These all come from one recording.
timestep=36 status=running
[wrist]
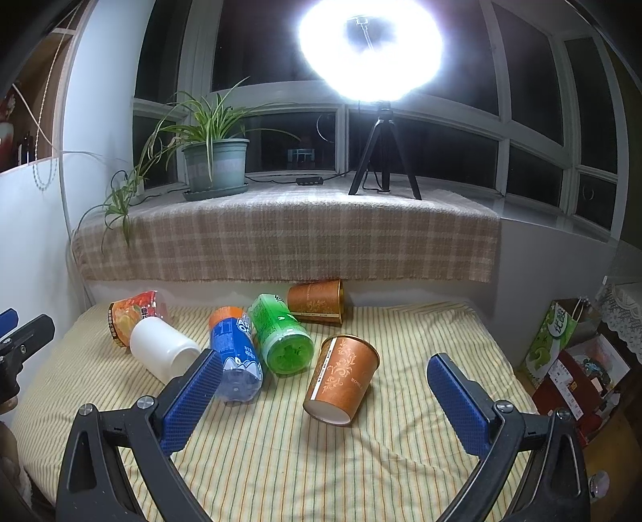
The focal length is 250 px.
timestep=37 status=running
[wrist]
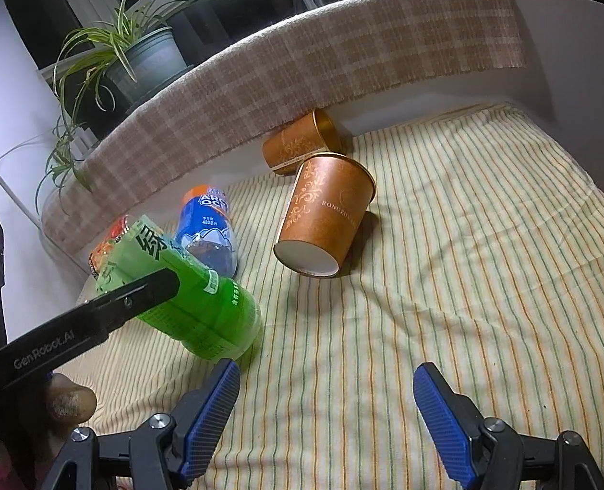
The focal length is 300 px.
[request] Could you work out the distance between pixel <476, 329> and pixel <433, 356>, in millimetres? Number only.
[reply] 32
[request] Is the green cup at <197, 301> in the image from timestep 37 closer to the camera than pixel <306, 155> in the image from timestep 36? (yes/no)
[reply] yes
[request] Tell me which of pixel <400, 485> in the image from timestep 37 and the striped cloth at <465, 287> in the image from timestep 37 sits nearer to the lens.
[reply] pixel <400, 485> in the image from timestep 37
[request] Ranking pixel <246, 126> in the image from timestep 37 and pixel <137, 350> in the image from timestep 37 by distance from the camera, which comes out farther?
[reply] pixel <246, 126> in the image from timestep 37
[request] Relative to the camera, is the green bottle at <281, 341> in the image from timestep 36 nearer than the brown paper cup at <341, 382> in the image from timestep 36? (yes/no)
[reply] no
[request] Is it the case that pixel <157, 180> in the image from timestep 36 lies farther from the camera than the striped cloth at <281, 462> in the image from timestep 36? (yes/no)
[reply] yes
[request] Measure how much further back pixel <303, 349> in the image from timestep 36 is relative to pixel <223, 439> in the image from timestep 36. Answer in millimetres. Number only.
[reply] 87
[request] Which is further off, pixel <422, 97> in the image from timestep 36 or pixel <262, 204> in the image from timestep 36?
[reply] pixel <422, 97> in the image from timestep 36
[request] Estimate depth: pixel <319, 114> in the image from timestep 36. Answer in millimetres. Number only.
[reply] 943
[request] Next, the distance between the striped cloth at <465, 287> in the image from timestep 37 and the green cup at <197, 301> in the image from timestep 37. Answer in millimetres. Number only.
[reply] 177
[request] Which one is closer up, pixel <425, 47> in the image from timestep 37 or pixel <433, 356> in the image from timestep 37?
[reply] pixel <433, 356> in the image from timestep 37
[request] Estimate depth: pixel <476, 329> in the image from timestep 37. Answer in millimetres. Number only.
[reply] 151
